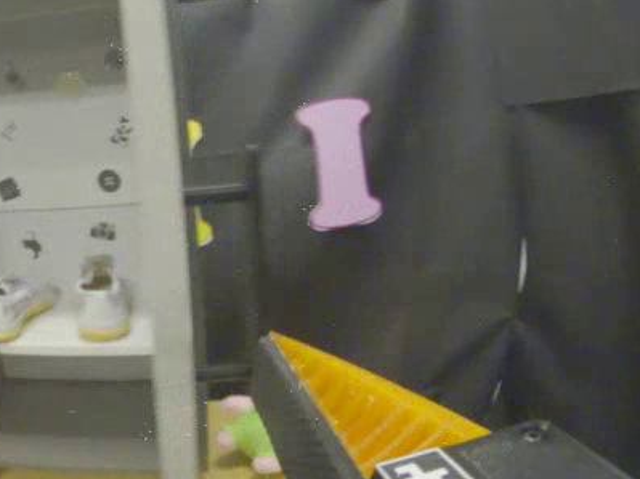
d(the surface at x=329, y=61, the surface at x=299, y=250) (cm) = 46.3
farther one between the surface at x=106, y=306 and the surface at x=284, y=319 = surface at x=284, y=319
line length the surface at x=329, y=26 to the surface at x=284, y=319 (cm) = 73.1
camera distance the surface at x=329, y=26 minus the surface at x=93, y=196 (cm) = 27.6
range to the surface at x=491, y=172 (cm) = 113.6
